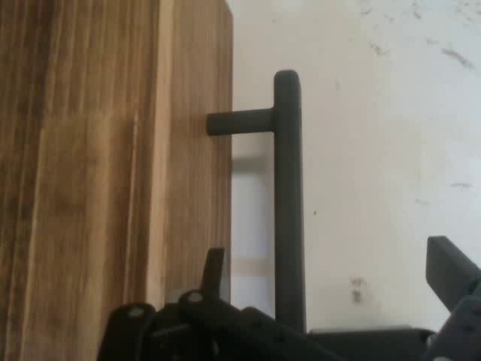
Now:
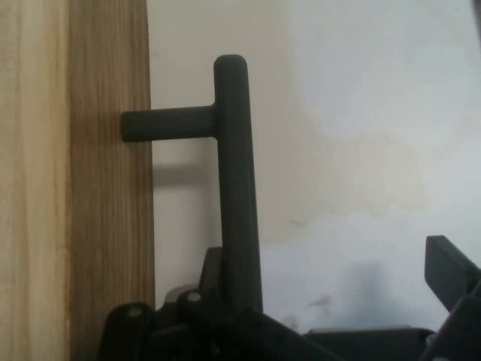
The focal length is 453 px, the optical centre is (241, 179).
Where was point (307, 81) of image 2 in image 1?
out of view
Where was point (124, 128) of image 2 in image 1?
moved
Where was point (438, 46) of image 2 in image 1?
out of view
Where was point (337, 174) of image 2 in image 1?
out of view
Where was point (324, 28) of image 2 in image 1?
out of view
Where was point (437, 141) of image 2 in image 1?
out of view
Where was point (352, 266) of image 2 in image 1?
out of view
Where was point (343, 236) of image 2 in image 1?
out of view
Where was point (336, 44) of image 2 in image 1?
out of view
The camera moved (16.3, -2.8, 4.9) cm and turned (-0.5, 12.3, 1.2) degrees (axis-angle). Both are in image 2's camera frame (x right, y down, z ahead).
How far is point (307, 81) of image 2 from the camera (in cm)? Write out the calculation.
Match in image 1: out of view, so can't triangulate
Estimated depth ≈ 26.6 cm
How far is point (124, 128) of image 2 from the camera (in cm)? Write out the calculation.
Match in image 1: it moved, so can't triangulate
Estimated depth ≈ 18.5 cm
